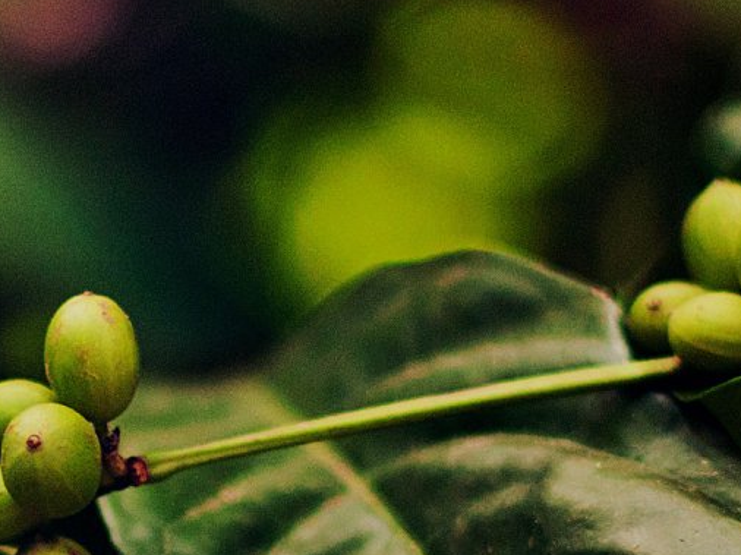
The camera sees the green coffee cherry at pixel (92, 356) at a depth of 8 inches.
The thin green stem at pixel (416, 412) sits 8 inches from the camera.
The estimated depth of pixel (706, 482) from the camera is 8 inches.
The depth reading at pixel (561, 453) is 8 inches.
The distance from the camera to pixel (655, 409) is 8 inches.
